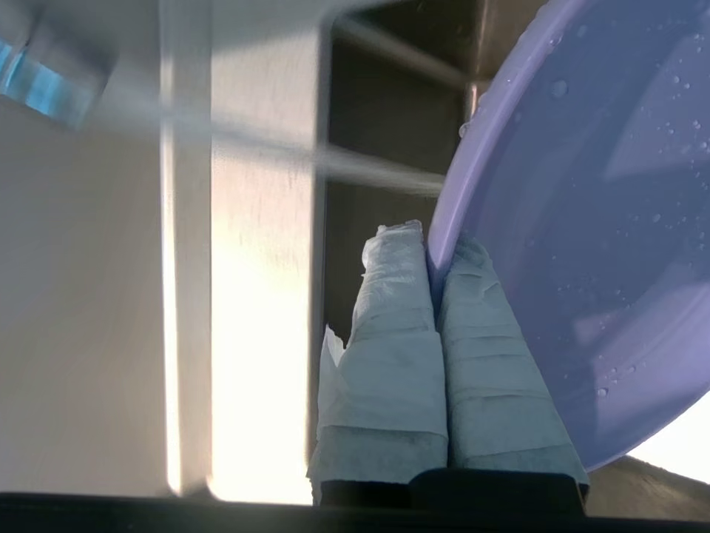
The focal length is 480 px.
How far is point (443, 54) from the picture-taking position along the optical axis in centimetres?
46.2

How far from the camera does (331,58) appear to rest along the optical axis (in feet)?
1.338

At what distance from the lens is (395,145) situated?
1.598ft

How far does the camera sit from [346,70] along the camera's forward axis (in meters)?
0.422

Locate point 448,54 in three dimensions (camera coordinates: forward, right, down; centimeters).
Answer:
(46.1, 9.1, -20.7)

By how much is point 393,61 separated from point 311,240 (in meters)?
0.194

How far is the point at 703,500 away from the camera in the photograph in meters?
0.407

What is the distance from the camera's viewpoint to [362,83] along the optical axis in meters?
0.438

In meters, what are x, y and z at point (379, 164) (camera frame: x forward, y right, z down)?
(0.472, 0.024, -0.100)

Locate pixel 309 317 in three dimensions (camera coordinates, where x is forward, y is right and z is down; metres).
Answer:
(0.430, -0.040, 0.046)

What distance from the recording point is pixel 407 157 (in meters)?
0.505

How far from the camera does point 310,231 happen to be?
1.375ft

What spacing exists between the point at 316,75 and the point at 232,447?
15.01 inches

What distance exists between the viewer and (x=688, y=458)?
0.422m
